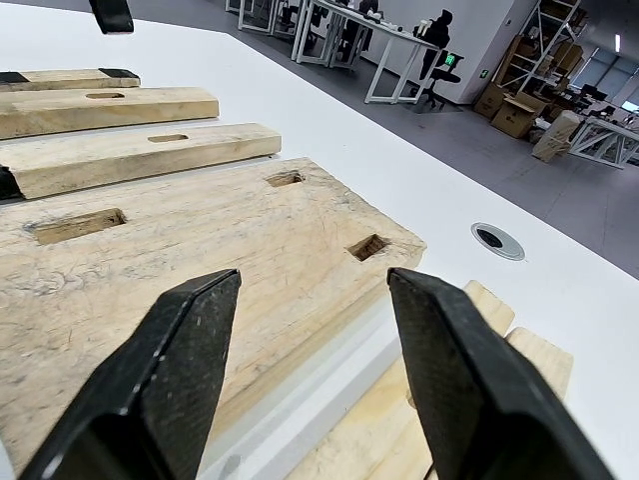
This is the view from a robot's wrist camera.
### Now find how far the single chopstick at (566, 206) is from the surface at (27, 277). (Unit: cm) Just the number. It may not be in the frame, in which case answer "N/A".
N/A

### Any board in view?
Yes

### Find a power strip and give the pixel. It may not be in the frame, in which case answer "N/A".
N/A

